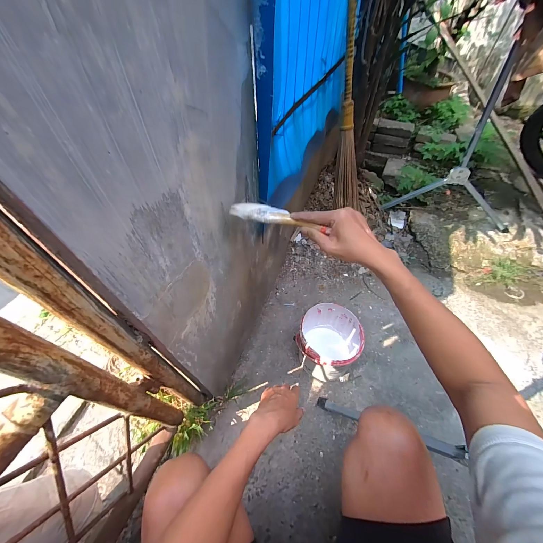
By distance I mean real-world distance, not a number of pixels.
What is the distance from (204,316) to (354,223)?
13.10 inches

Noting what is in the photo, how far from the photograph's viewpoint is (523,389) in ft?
2.489

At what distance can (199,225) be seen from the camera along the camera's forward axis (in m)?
0.381

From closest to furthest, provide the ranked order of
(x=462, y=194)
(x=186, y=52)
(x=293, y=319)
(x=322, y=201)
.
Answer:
(x=186, y=52) → (x=293, y=319) → (x=322, y=201) → (x=462, y=194)

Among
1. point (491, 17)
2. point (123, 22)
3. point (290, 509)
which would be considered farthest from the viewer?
point (491, 17)

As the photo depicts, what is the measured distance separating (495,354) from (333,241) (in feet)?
2.956

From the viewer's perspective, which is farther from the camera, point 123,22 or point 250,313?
point 250,313

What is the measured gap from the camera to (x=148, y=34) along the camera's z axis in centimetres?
22.0

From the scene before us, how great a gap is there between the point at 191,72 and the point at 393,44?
1099 mm

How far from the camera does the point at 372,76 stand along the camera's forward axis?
99.6 cm

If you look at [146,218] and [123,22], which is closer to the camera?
[123,22]

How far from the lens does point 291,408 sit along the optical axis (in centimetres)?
42.7

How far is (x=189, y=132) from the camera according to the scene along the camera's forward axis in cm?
30.0

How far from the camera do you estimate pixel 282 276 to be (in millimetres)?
1027

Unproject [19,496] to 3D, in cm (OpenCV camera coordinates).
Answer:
(-33.6, 30.0, 31.9)

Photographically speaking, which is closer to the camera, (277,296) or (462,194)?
(277,296)

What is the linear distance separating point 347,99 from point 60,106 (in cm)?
81.3

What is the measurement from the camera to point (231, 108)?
370 millimetres

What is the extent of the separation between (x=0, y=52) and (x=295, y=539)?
89.1cm

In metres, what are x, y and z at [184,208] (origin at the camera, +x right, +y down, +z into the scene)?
(-0.122, -0.089, 0.335)

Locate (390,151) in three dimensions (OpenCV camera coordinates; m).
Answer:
(0.771, -0.780, 1.557)

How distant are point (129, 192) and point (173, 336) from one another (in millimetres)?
243

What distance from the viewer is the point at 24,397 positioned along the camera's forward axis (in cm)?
24.5
